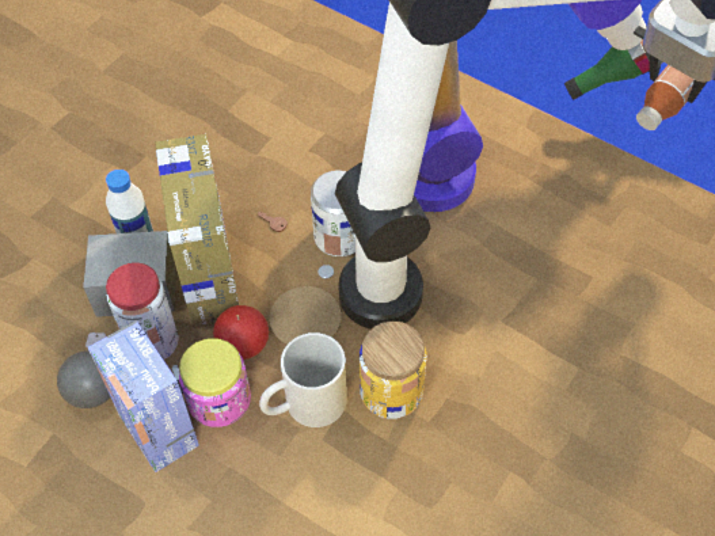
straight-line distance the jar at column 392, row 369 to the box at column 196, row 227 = 0.3 m
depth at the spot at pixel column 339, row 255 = 1.4 m
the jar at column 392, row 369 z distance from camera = 1.2 m
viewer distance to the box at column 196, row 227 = 1.2 m
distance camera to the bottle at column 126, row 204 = 1.4 m
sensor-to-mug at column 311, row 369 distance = 1.3 m
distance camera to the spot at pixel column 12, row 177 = 1.5 m
